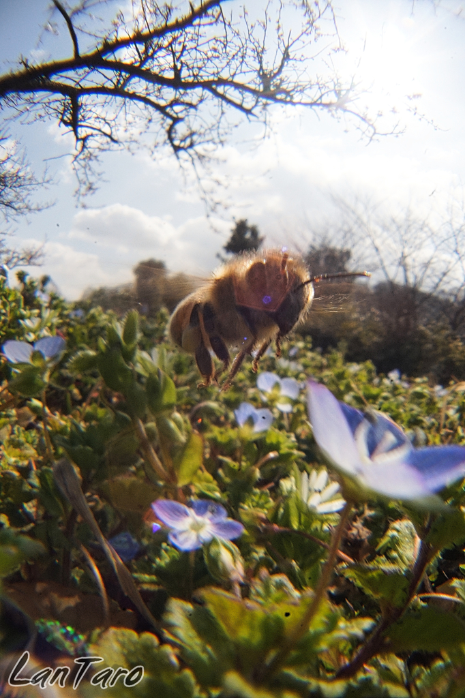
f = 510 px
Question: Estimate how far the blue flower at column 196, row 523 lies from the stem at column 316, row 594 in the physical scene. (in millimetres)
Answer: approx. 23 mm

Question: Do you think the blue flower at column 196, row 523 or the stem at column 316, row 594 is closer to the camera?
Answer: the stem

